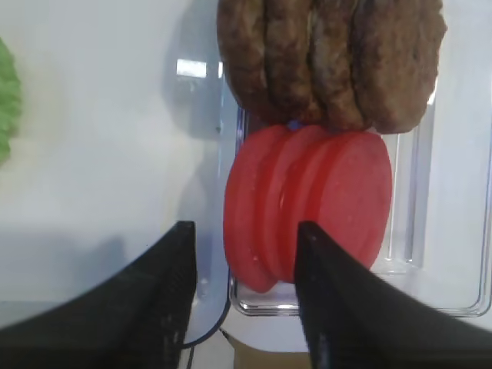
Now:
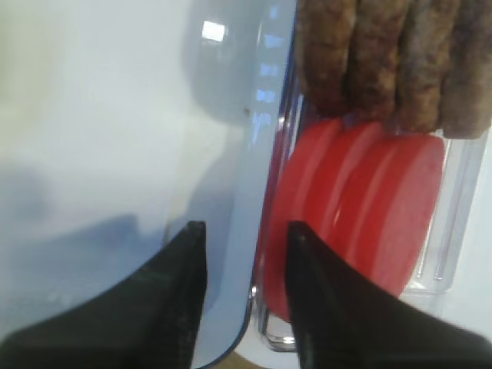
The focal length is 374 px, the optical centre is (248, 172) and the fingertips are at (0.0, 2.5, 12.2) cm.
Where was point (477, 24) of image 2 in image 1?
[364, 42]
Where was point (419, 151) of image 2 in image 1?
[351, 144]
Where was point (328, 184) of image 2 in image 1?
[268, 174]
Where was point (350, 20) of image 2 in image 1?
[260, 49]
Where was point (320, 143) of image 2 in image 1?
[259, 143]
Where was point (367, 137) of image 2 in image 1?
[305, 137]
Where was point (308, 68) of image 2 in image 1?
[236, 86]
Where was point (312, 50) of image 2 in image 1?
[234, 73]
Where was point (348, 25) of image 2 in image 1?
[258, 53]
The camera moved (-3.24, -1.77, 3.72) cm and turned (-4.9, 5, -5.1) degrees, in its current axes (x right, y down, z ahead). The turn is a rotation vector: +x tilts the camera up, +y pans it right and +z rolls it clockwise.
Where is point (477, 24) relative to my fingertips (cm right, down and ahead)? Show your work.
Same point in image 1: (364, 42)
Lens distortion: small
Without the rotation = (364, 42) rotated by (4.9, -5, 5.1) degrees = (345, 18)
Shift in x = 345 − 477 = -132 px
Pixels from centre = 345 − 248 = 97 px
Depth = (focal length × move right − pixels from centre × move ahead) ÷ shift = (374 × (-3.24) − 97 × 3.72) ÷ (-132) = (-1211.76 − 360.84) ÷ (-132) = -1572.6 ÷ (-132) = 11.9 cm
Right of the camera = (x − centre x) × depth ÷ focal length = (477 − 248) × 11.9 ÷ 374 = 7.3 cm
Down from the camera = (y − centre y) × depth ÷ focal length = (24 − 172) × 11.9 ÷ 374 = -4.7 cm
From the fingertips = (right, down, depth) − fingertips = (7.3, -4.7, 11.9) − (0.0, 2.5, 12.2) = (7.3, -7.2, -0.3) cm
Would closing now pinch that exact spot? no
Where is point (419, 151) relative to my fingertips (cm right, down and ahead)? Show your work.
Same point in image 1: (351, 144)
Lens distortion: small
Without the rotation = (351, 144) rotated by (4.9, -5, 5.1) degrees = (321, 120)
Shift in x = 321 − 419 = -98 px
Pixels from centre = 321 − 248 = 73 px
Depth = (focal length × move right − pixels from centre × move ahead) ÷ shift = (374 × (-3.24) − 73 × 3.72) ÷ (-98) = (-1211.76 − 271.56) ÷ (-98) = -1483.32 ÷ (-98) = 15.1 cm
Right of the camera = (x − centre x) × depth ÷ focal length = (419 − 248) × 15.1 ÷ 374 = 6.9 cm
Down from the camera = (y − centre y) × depth ÷ focal length = (151 − 172) × 15.1 ÷ 374 = -0.8 cm
From the fingertips = (right, down, depth) − fingertips = (6.9, -0.8, 15.1) − (0.0, 2.5, 12.2) = (6.9, -3.3, 2.9) cm
Would closing now pinch that exact spot? no
